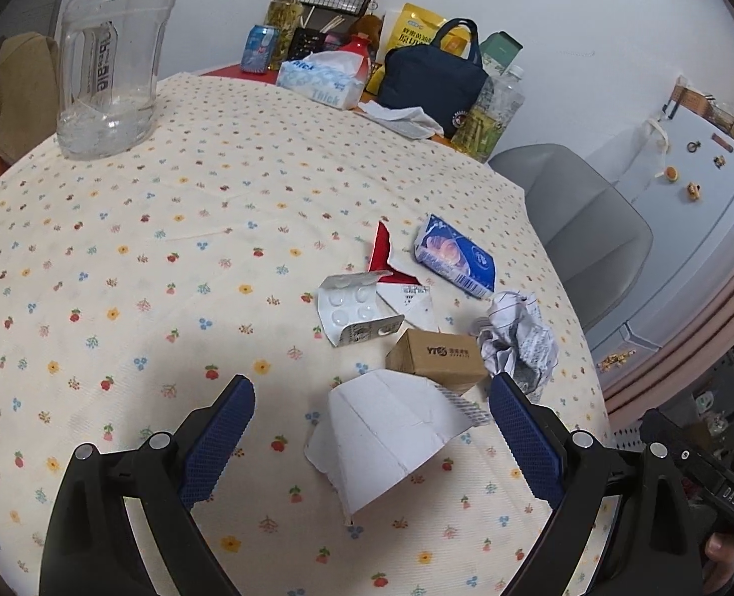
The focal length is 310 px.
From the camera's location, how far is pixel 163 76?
0.697 metres

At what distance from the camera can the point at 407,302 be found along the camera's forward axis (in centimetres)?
21.0

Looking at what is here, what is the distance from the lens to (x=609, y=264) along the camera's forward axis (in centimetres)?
50.2

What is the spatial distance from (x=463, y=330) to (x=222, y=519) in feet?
0.637

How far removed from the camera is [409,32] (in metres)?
0.546

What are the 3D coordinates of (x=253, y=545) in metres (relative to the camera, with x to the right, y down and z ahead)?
(-0.047, 0.101, 0.089)

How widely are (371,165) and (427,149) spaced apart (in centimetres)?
18.3

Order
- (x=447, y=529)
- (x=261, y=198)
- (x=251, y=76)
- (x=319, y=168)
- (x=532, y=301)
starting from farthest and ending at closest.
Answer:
(x=251, y=76), (x=319, y=168), (x=261, y=198), (x=532, y=301), (x=447, y=529)

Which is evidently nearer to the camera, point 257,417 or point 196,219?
point 257,417

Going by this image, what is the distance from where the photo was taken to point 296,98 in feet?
1.378

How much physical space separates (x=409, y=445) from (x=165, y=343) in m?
0.123

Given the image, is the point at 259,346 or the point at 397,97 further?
the point at 397,97

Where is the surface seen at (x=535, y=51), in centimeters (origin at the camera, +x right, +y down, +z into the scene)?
(54.1, -78.9, 63.5)

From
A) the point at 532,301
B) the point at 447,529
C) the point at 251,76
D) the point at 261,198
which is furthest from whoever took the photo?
the point at 251,76

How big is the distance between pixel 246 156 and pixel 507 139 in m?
0.972

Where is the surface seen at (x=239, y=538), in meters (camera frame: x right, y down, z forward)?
(-0.052, 0.098, 0.089)

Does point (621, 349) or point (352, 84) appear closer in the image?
point (352, 84)

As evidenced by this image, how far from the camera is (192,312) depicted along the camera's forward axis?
0.146 m

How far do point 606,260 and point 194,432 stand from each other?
72.5 cm

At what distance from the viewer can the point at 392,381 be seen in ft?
0.435

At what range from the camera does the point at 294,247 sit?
0.677ft

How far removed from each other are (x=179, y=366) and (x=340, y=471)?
0.089m

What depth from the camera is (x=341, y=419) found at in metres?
0.118
